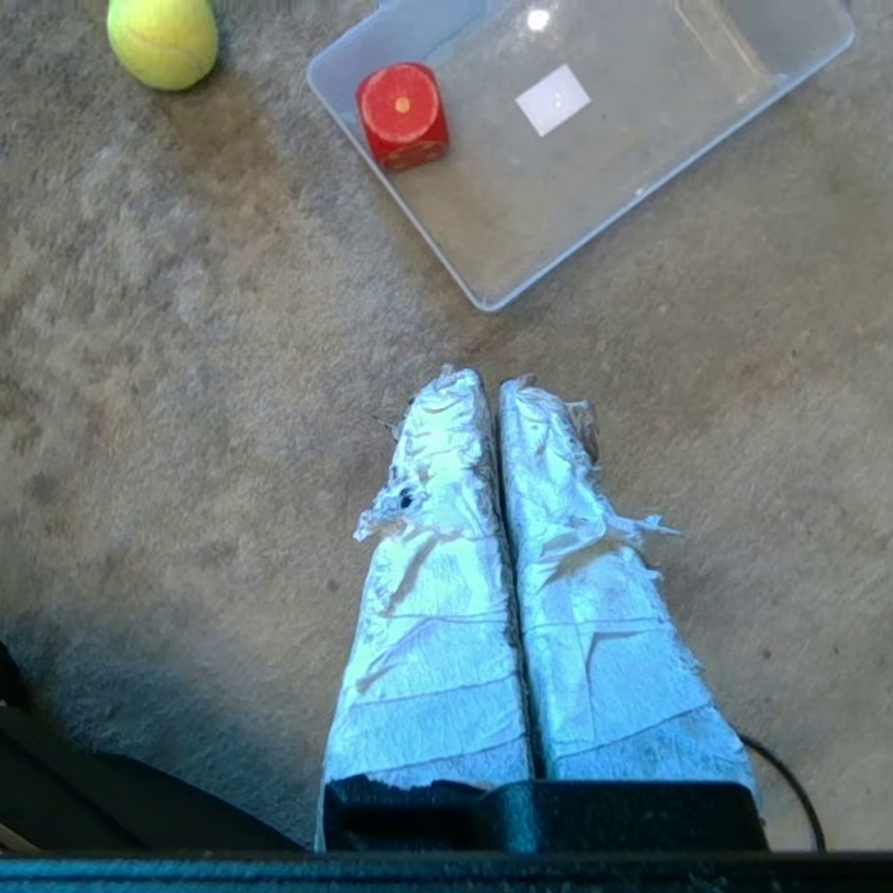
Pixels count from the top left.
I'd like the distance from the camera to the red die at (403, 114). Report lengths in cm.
48.0 cm.
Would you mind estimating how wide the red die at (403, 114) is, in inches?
1.9 in.
